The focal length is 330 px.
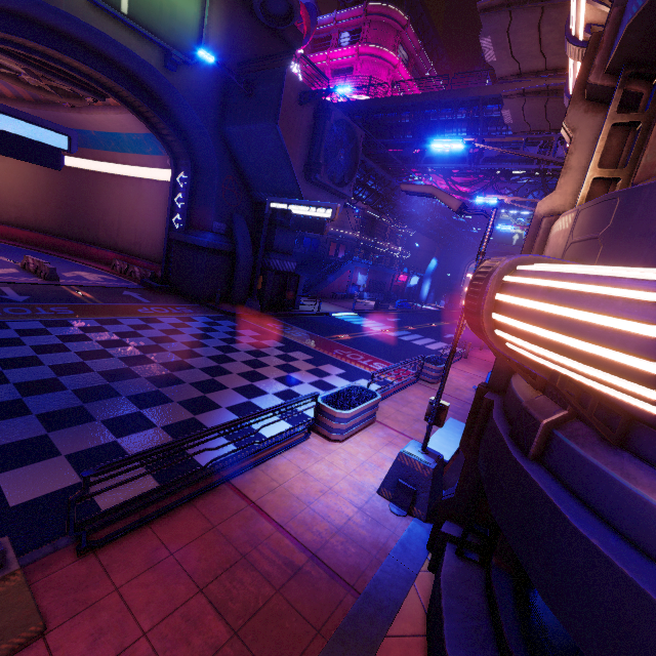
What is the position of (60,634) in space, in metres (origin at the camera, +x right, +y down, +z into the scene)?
(-2.84, 3.27, 3.49)

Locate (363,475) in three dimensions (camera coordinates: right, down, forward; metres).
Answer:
(0.78, 3.24, 7.22)

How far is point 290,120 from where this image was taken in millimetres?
17781

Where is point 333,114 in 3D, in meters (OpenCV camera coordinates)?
(0.32, -12.29, 18.86)

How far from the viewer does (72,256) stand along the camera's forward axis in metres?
28.9

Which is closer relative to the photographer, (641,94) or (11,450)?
(641,94)

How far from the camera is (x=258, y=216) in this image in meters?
23.5

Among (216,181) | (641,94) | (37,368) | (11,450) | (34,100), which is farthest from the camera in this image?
(34,100)

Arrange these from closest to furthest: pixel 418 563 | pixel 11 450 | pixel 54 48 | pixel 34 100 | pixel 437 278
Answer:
pixel 418 563
pixel 11 450
pixel 54 48
pixel 34 100
pixel 437 278

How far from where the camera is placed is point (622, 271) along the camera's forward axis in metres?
1.81

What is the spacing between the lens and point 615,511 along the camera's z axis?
2307 millimetres

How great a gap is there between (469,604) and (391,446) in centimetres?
468

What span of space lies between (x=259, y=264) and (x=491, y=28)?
15.2m

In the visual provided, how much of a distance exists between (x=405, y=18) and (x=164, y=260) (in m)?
46.0

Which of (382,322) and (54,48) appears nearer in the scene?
(54,48)

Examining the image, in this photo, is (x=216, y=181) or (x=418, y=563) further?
(x=216, y=181)

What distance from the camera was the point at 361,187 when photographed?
2908cm

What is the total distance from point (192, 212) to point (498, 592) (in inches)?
965

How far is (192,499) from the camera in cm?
559

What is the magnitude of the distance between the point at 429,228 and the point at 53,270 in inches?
1564

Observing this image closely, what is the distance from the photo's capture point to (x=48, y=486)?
18.0ft

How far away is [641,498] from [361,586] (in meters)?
3.95

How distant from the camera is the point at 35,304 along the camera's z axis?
14.5m
